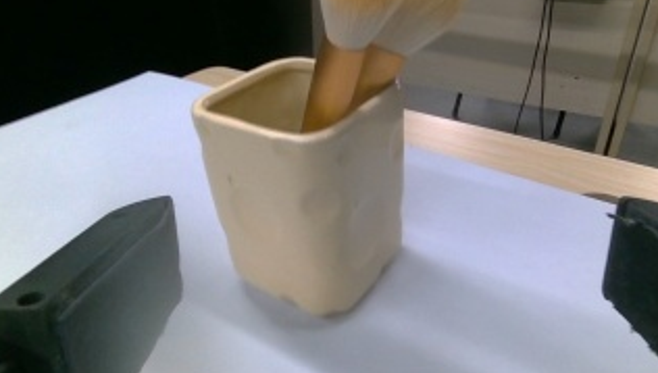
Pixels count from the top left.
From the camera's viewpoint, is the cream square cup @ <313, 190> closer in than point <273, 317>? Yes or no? Yes.
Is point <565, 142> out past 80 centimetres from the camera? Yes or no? Yes.
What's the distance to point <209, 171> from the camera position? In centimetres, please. 21.9
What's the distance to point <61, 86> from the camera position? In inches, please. 43.0
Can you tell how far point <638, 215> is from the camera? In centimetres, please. 8.0
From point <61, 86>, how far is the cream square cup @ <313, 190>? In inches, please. 44.3
